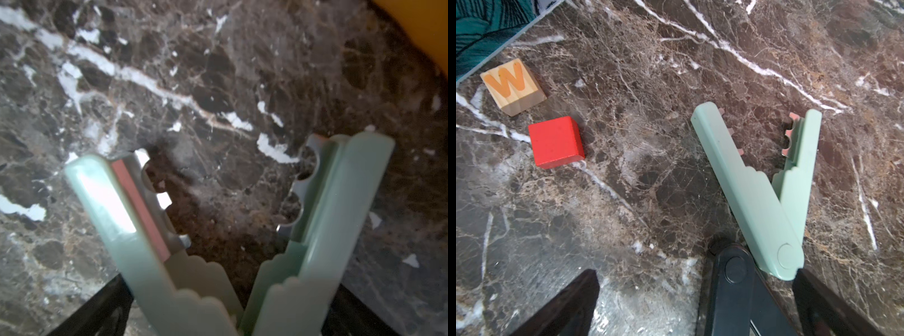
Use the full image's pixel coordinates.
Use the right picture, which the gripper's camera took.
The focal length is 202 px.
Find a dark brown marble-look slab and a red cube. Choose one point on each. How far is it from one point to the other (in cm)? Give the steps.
Dark brown marble-look slab: pixel (629, 193), depth ≈ 16.5 cm
Red cube: pixel (556, 141), depth ≈ 14.9 cm
Offset across the image ≈ 6.2 cm
Depth offset = 16.5 − 14.9 = 1.6 cm
Straight-line distance = √(offset across the image² + depth offset²) = √(6.2² + 1.6²) = 6.4 cm
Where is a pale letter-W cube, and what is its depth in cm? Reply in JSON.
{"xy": [512, 85], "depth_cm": 15.2}
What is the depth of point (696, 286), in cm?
16.0
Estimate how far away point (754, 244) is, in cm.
15.4
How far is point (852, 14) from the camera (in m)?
0.248
